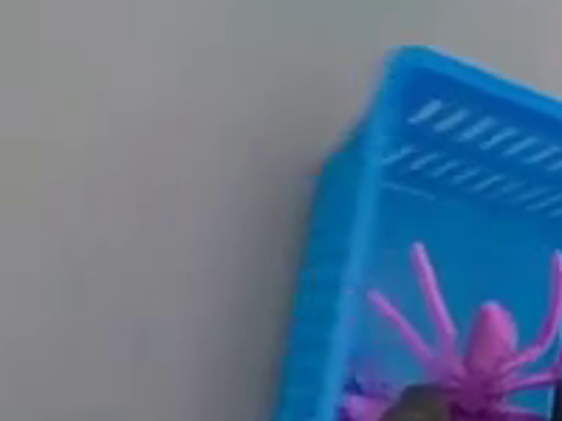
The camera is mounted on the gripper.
Prompt: Pixel (504, 55) vs pixel (207, 199), which is nearer the lens? Format: JSON
Response: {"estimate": "pixel (207, 199)"}

Prompt: How much distance separates the camera from pixel (314, 15) (centimeters)? Format: JSON
Response: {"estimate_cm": 25.5}

Prompt: What depth would a depth sensor at the camera report for pixel (125, 363) (centimeters)? Format: JSON
Response: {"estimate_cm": 22.6}

Prompt: Roughly how far is pixel (314, 15) from pixel (255, 15) in the actual scene (centimeters)? Format: JSON
Response: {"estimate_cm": 1.7}

Prompt: What's the depth of pixel (255, 15) in this frame (centimeters)? Format: JSON
Response: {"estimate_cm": 24.9}

Prompt: What's the camera depth reading for pixel (77, 117) (centimeters)? Format: JSON
Response: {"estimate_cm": 22.9}

